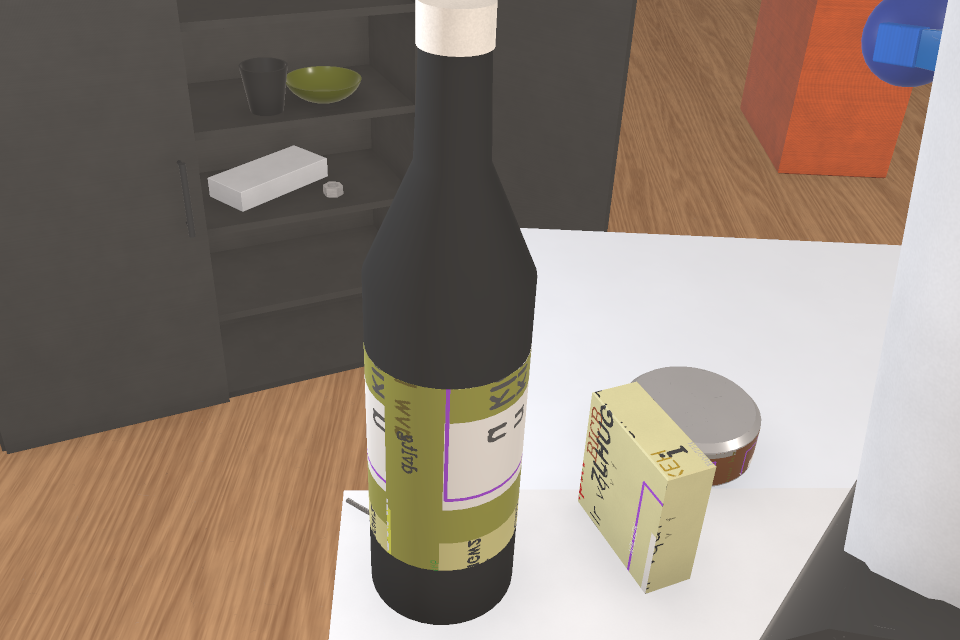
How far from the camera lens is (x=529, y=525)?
53.7cm

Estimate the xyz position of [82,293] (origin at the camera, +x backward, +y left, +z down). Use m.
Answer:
(-1.545, 0.653, -0.044)

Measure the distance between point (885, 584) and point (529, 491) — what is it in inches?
13.10

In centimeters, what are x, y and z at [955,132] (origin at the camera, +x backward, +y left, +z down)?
(-19.0, -9.6, -3.8)

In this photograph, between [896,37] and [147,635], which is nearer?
[896,37]

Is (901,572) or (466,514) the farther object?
(466,514)

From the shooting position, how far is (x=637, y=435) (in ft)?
1.576

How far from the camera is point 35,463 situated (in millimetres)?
1624

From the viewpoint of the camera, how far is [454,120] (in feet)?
1.162

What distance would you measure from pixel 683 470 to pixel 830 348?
0.980ft

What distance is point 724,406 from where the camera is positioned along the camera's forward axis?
1.904 ft

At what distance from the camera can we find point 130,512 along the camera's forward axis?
5.039 feet

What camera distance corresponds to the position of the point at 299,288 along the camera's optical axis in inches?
70.19

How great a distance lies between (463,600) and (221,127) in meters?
1.221

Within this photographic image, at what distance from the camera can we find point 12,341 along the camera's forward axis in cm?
153.5

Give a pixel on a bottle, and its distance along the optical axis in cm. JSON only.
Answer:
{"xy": [447, 342], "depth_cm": 38.2}

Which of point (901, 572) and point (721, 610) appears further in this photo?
point (721, 610)

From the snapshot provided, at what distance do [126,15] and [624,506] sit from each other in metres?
1.170
